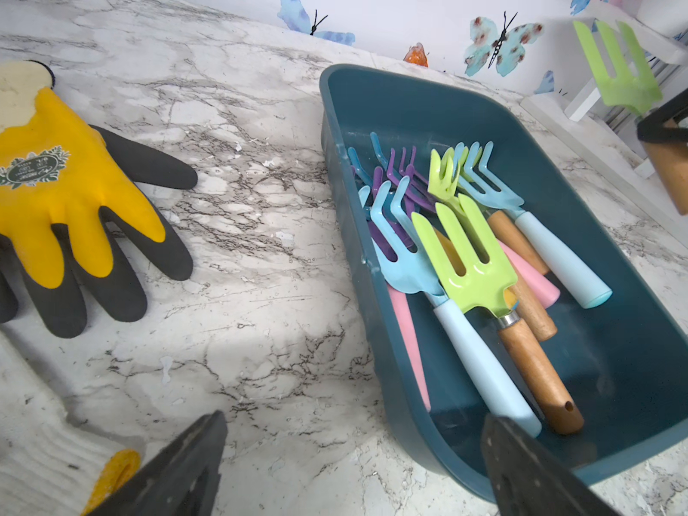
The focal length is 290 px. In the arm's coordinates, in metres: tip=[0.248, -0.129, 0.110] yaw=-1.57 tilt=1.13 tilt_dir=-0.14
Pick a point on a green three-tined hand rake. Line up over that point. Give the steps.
Green three-tined hand rake: at (619, 67)
Spot straight below the gripper: (304, 456)
Gap right in the image: about 0.241 m
Gap up in the image: about 0.282 m
Image right, in the arm's axes = (cos(yaw), sin(yaw)) = (cos(-1.57), sin(-1.57)) = (0.001, -1.000)
Image up, in the arm's axes = (-sin(yaw), cos(yaw)) = (1.000, 0.001)
Move = gap right * image right + gap up * image up = 0.241 * (0.001, -1.000) + 0.282 * (1.000, 0.001) = (0.282, -0.241) m
Target = tip + move = (0.248, -0.129) + (0.282, -0.241) = (0.530, -0.370) m
Length of the move = sqrt(0.282^2 + (-0.241)^2) = 0.371 m
Lined up before moving (within 0.02 m)? 0.371 >= 0.02, so no
